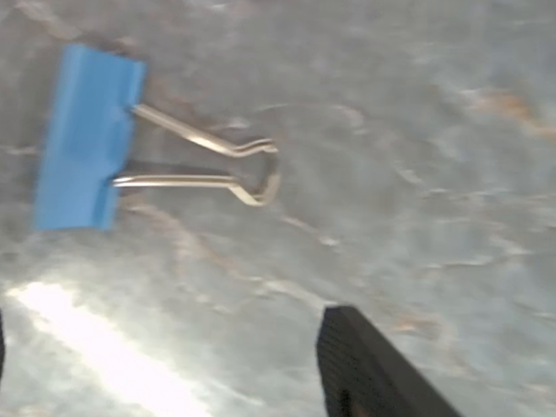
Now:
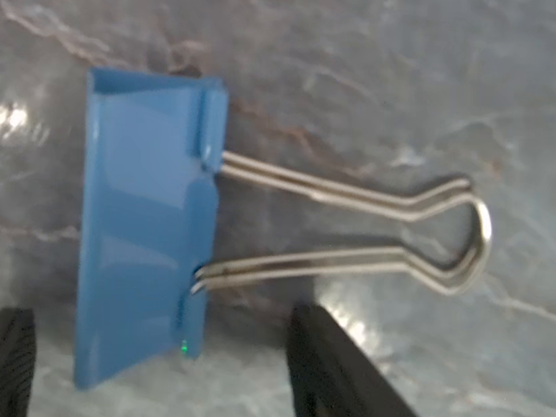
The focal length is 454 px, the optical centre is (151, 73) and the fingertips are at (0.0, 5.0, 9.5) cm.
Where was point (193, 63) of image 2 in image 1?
[126, 51]
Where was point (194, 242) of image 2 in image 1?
[113, 161]
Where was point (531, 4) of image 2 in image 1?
[300, 48]
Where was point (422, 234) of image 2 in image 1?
[243, 171]
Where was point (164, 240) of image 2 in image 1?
[95, 158]
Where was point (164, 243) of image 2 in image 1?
[95, 160]
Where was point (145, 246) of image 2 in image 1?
[83, 161]
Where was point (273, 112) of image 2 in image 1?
[168, 86]
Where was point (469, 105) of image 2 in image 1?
[269, 97]
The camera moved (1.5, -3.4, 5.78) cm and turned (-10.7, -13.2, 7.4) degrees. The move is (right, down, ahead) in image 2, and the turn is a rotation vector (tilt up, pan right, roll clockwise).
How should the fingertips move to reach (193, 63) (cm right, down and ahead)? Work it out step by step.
In image 1: (126, 51)
Lens distortion: small
Corrected for the turn = (126, 51) rotated by (10.7, 13.2, -7.4) degrees = (224, -40)
Parallax in y = -40 - 63 = -103 px
Pixels from centre = -40 - 73 = -113 px
Depth = (focal length × move down - pixels from centre × move ahead) / parallax = (454 × (-3.4) - (-113) × 5.78) / (-103) = (-1543.6 - (-653.14)) / (-103) = -890.46 / (-103) = 8.6 cm
Right of the camera = (x - centre x) × depth / focal length = (193 - 151) × 8.6 / 454 = 0.8 cm
Down from the camera = (y - centre y) × depth / focal length = (63 - 73) × 8.6 / 454 = -0.2 cm
Offset = (right, down, depth) - fingertips = (0.8, -0.2, 8.6) - (0.0, 5.0, 9.5) = (0.8, -5.2, -0.9) cm
Between the fingers? no
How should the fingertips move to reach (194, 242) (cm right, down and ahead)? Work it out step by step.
In image 1: (113, 161)
Lens distortion: small
Corrected for the turn = (113, 161) rotated by (10.7, 13.2, -7.4) degrees = (224, 73)
Parallax in y = 73 - 242 = -169 px
Pixels from centre = 73 - 73 = 0 px
Depth = (focal length × move down - pixels from centre × move ahead) / parallax = (454 × (-3.4) - 0 × 5.78) / (-169) = (-1543.6 - 0) / (-169) = -1543.6 / (-169) = 9.1 cm
Right of the camera ≈ 0.9 cm
Down from the camera ≈ 3.2 cm
Offset = (right, down, depth) - fingertips = (0.9, 3.2, 9.1) - (0.0, 5.0, 9.5) = (0.9, -1.8, -0.4) cm
Between the fingers? no
